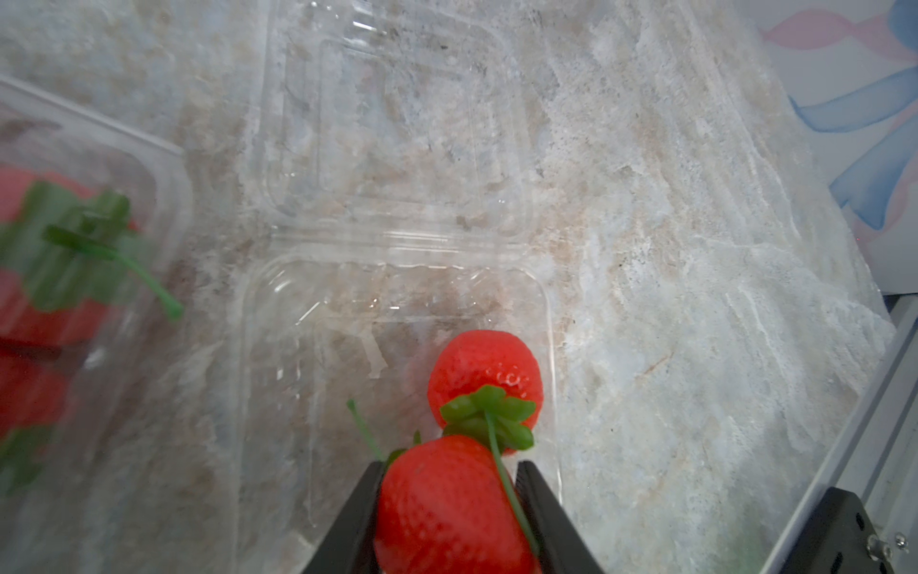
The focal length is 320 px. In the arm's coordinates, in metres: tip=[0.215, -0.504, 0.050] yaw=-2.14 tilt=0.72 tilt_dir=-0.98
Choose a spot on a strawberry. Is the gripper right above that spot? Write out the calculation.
Strawberry: at (447, 517)
Going straight down, the gripper lands at: (451, 474)
Error right in the picture ≈ -0.009 m
Error up in the picture ≈ -0.001 m
Picture right, in the arm's axes = (cos(yaw), sin(yaw)) = (cos(-2.14), sin(-2.14)) = (-0.539, -0.842)
Picture up, in the arm's axes = (-sin(yaw), cos(yaw)) = (0.842, -0.539)
Move = error right * picture right + error up * picture up = -0.009 * (-0.539, -0.842) + (-0.001) * (0.842, -0.539) = (0.004, 0.008) m
New position = tip + move = (0.215, -0.504) + (0.004, 0.008) = (0.219, -0.496) m
Distance to move = sqrt(0.004^2 + 0.008^2) = 0.009 m
Lined up (within 0.02 m)? 0.009 < 0.02, so yes
